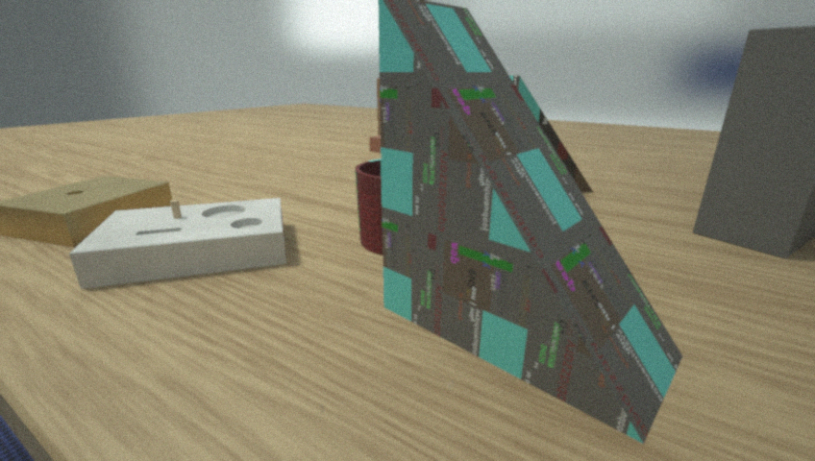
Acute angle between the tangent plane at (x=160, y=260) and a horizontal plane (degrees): 90 degrees
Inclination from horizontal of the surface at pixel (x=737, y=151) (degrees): 90 degrees
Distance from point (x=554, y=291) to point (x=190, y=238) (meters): 0.178 meters
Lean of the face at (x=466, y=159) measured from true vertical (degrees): 0 degrees
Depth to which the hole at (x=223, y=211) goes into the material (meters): 0.004 meters
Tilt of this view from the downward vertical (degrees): 68 degrees
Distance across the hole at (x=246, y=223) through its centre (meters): 0.017 meters
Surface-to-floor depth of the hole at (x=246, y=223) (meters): 0.004 meters
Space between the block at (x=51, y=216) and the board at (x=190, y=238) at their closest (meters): 0.017 meters
